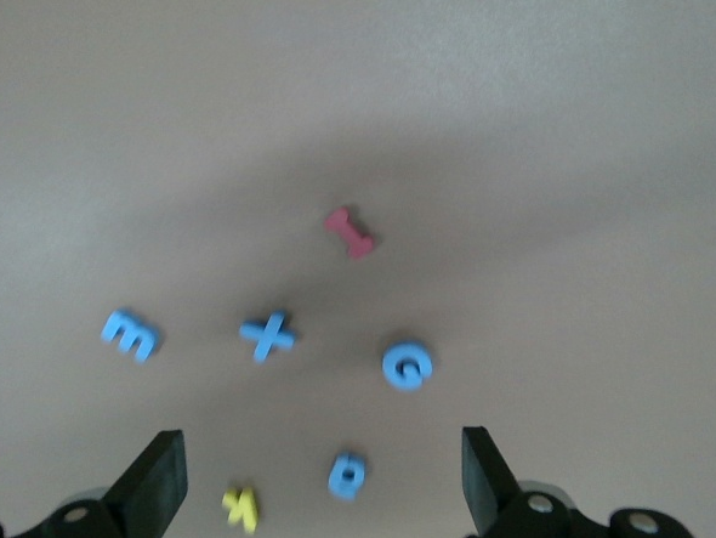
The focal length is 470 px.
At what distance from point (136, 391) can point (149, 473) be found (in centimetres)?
26.6

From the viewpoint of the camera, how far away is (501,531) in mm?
96

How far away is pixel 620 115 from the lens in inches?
10.12

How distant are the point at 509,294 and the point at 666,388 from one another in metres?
0.122

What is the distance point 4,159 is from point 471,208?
1.016 feet

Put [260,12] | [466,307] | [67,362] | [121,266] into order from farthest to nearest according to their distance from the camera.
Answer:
[67,362] > [121,266] > [466,307] > [260,12]

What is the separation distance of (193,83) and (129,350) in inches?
7.83

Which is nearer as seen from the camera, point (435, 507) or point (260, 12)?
point (260, 12)

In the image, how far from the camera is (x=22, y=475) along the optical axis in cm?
40.3

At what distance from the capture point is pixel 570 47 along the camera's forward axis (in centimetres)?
25.0

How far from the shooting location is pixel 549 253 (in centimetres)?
28.6

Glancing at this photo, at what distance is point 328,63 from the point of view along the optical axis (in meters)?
0.267

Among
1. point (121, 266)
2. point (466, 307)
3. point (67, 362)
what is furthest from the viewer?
point (67, 362)

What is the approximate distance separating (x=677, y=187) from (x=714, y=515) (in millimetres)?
239

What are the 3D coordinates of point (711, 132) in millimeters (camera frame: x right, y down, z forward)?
(193, -74, 254)

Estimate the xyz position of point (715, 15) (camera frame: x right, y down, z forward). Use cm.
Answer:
(18.2, -12.9, 23.7)

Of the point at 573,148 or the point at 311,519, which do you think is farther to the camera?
the point at 311,519

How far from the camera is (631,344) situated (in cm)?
29.8

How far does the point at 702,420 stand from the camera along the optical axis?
12.18 inches

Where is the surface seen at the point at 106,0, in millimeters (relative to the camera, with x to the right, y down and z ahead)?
(-148, -157, 271)

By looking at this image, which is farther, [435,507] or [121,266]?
[435,507]

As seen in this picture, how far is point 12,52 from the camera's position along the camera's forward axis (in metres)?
0.287

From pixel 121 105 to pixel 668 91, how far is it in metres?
0.317
